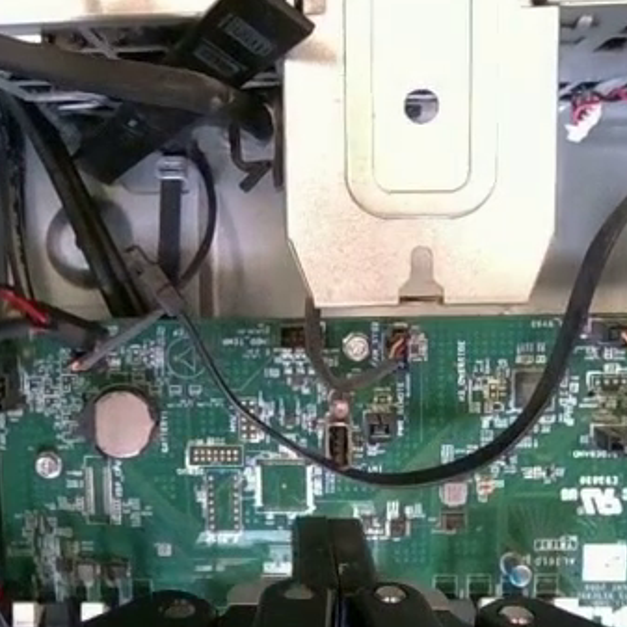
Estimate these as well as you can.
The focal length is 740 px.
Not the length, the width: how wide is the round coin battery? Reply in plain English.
In reality, the round coin battery is 21 millimetres wide.
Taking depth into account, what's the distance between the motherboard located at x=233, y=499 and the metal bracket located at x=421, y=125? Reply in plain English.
The 3D distance between the motherboard and the metal bracket comes to 134 millimetres.
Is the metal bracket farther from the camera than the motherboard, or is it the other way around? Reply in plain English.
From the camera's viewpoint, the farther of the metal bracket and the motherboard is the motherboard.
